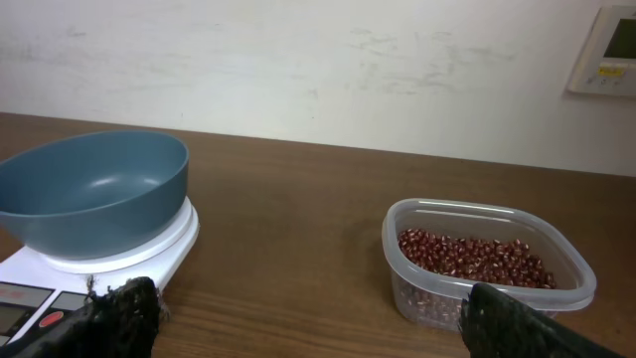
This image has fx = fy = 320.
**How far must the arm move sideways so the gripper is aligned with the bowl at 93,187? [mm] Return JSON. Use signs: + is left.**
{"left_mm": 254}

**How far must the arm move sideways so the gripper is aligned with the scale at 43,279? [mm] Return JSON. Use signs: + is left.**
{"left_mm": 240}

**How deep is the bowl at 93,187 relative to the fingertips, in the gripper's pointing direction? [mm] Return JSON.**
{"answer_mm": 254}

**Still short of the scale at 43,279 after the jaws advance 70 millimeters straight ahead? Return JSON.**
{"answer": true}

